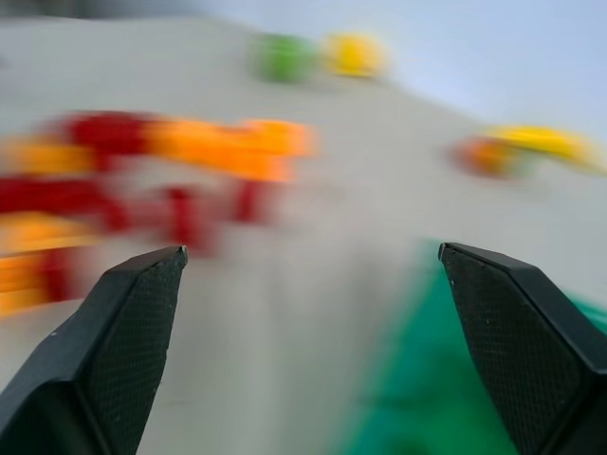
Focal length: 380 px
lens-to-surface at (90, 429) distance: 59 mm
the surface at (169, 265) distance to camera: 90 mm
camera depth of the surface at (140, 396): 71 mm
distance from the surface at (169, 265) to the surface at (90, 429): 38 mm
